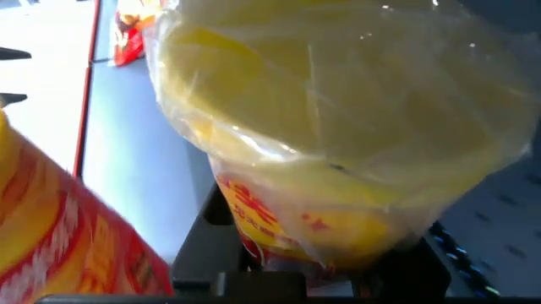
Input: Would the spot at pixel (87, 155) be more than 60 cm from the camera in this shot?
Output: Nope.
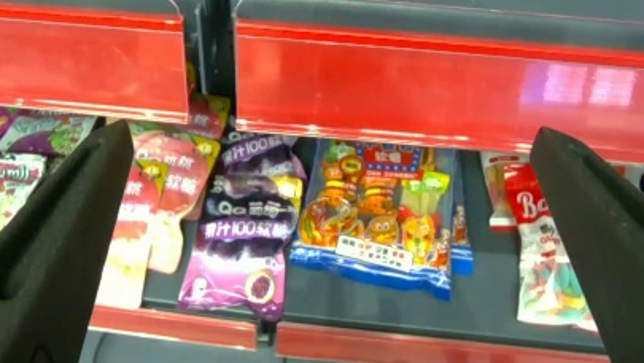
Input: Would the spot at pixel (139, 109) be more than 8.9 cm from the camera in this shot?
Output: Yep.
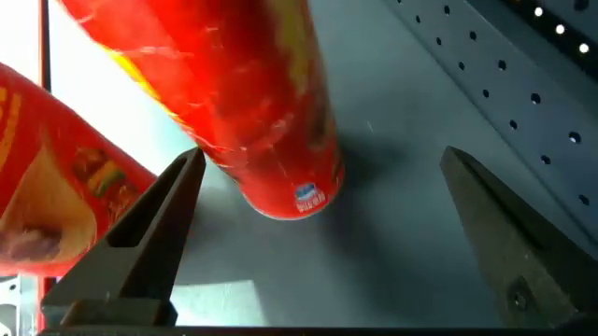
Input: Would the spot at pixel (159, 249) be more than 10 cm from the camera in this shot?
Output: Nope.
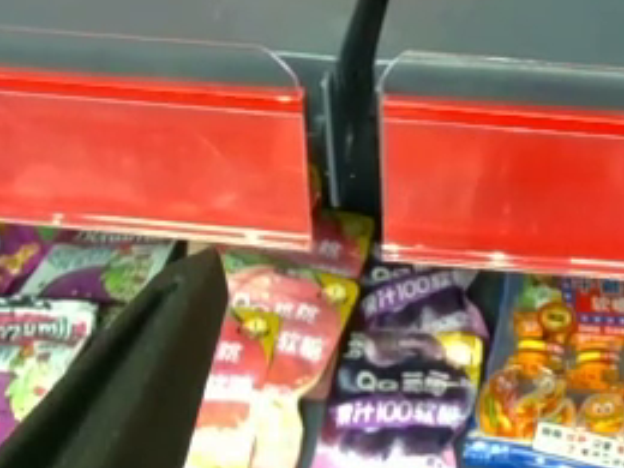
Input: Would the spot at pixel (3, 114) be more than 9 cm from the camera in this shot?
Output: Yep.
